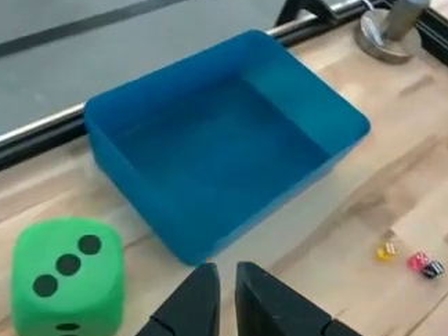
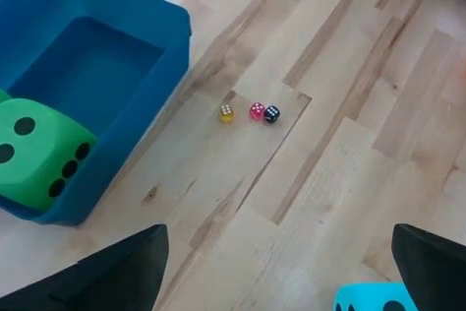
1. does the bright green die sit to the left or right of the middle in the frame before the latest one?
left
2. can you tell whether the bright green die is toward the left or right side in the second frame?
left
